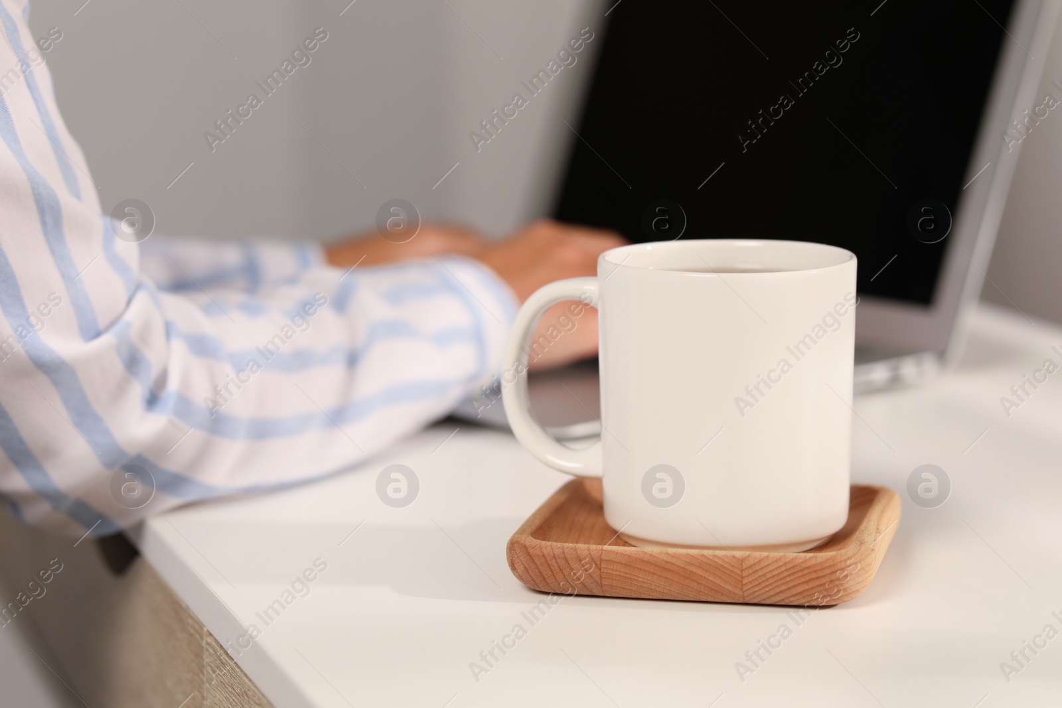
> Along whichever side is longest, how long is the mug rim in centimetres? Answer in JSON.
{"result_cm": 8.5}
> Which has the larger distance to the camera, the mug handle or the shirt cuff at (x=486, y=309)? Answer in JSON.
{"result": "shirt cuff"}
